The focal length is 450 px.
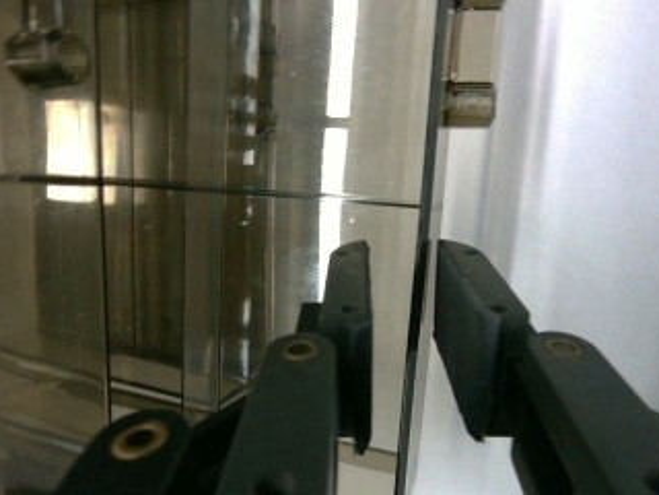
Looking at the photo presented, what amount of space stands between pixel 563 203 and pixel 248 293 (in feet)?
0.39

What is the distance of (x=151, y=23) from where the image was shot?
0.18 m

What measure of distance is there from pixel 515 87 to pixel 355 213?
6.6 centimetres

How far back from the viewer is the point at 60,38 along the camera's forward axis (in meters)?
0.09

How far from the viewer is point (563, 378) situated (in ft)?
0.20

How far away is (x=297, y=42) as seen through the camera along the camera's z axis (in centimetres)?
16.2

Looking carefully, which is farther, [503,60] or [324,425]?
[503,60]

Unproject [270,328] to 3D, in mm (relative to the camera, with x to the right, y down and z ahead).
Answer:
(-23, 32, 178)

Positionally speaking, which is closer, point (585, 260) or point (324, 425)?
point (324, 425)

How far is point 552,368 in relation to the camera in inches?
2.45

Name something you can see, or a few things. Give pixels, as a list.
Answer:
- small latch [470,79]
- box [186,207]

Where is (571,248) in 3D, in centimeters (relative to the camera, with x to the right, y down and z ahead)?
(7.4, 0.0, 13.1)

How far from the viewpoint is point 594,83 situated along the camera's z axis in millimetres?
124

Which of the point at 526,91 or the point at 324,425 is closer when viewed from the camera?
the point at 324,425

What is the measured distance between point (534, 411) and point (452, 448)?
10.2cm

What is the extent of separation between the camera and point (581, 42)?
12.5 centimetres

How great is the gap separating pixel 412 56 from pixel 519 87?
0.04 m

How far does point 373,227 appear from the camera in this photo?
0.16 m
